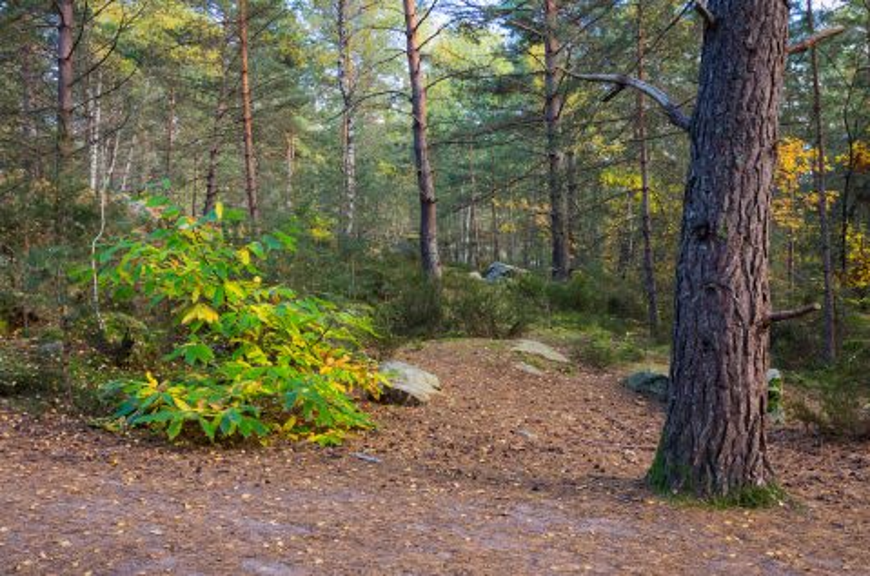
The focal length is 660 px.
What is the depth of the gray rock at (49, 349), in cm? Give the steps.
Opposite edges: (37, 349), (64, 349)
Physical span ≈ 24.7 cm
Span in pixels = 64 − 37 = 27 px
Distance = focal length × physical span / span in pixels = 660 × 24.7 / 27 = 603.8 cm
